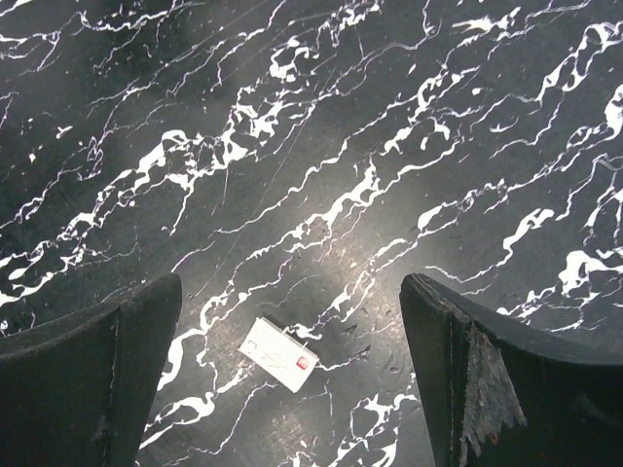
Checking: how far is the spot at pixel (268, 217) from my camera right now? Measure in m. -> 0.321 m
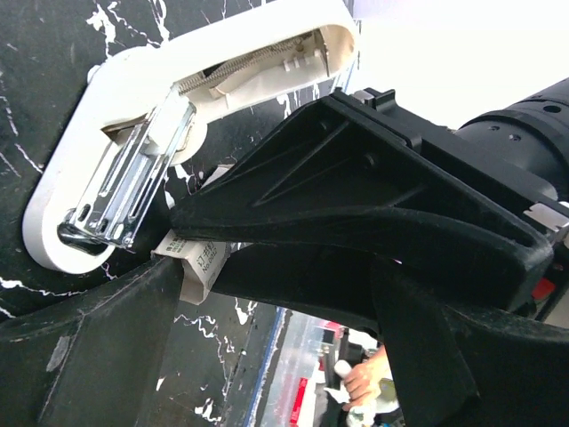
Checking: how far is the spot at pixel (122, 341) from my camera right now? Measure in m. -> 0.094 m
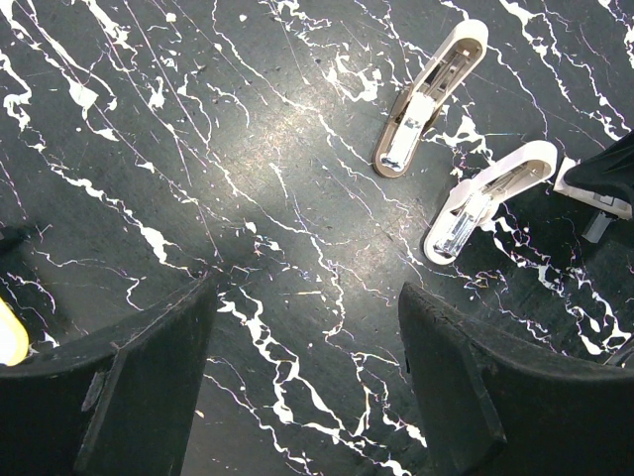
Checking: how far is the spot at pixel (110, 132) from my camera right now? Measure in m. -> 0.266 m
